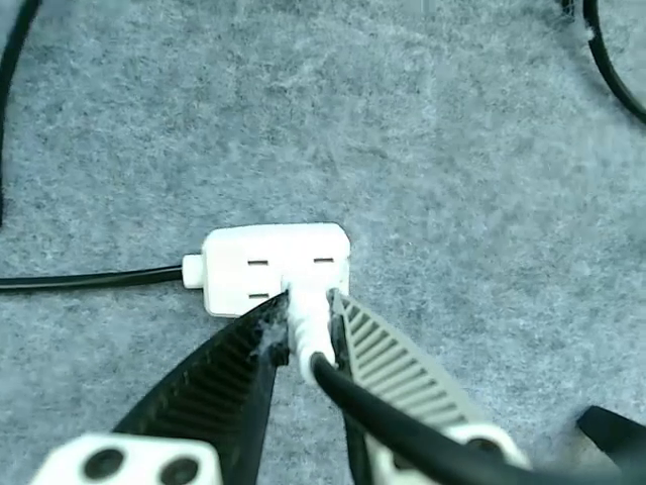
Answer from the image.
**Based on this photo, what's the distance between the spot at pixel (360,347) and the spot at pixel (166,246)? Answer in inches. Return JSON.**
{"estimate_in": 3.5}

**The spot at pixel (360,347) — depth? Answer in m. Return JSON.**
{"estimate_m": 0.106}

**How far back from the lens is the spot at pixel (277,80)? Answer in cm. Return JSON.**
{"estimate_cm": 15.6}

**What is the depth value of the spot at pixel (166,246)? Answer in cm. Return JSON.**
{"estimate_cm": 16.3}

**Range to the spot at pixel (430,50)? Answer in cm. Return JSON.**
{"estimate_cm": 16.3}

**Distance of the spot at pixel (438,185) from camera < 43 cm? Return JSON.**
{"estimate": true}

